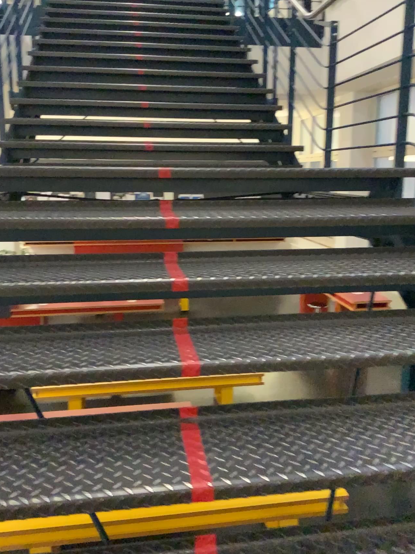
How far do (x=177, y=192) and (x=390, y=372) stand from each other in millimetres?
1184

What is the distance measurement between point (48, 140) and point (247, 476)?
10.1 ft

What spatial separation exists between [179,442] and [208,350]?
0.29 metres

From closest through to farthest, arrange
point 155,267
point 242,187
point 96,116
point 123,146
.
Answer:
point 155,267, point 242,187, point 123,146, point 96,116

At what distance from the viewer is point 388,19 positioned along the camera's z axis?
2567 mm

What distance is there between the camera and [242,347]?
152 centimetres

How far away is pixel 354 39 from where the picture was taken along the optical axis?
116 inches

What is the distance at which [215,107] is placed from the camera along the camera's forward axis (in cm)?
440

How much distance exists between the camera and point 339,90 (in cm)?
320

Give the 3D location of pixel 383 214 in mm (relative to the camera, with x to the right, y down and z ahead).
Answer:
(753, -269, 2194)

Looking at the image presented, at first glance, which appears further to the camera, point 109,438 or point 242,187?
point 242,187

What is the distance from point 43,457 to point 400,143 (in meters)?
2.10

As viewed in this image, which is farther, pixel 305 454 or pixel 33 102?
pixel 33 102

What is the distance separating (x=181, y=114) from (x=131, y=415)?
3.30 metres

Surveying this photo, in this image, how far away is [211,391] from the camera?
58.8 inches

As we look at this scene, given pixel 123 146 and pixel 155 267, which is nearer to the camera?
pixel 155 267

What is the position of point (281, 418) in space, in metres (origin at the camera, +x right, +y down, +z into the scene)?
(0.21, 0.39, 1.44)

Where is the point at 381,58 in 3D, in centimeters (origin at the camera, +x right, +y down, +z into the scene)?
(90, -113, 265)

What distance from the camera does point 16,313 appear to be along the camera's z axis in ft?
5.29

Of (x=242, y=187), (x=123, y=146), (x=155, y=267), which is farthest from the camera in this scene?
(x=123, y=146)

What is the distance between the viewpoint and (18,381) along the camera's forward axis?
1378 millimetres

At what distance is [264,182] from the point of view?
2.36 m

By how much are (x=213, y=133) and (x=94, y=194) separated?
6.80 ft
